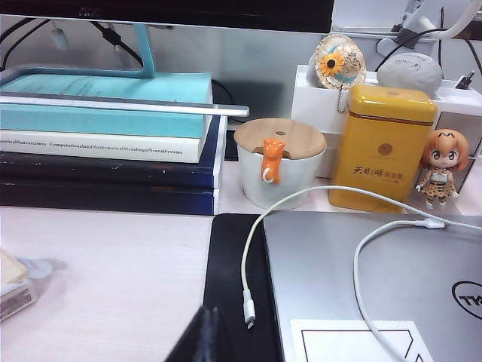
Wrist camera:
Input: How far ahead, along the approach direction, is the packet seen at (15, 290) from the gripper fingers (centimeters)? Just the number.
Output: 10.5
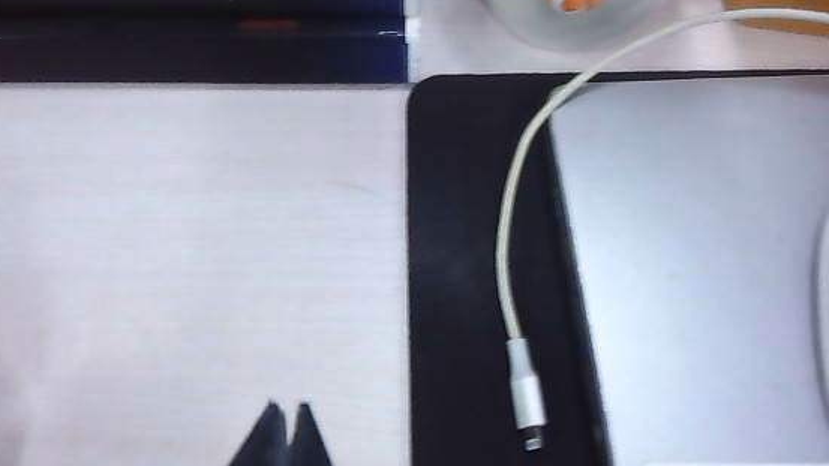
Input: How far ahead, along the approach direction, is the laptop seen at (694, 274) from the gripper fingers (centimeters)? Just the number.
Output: 10.5
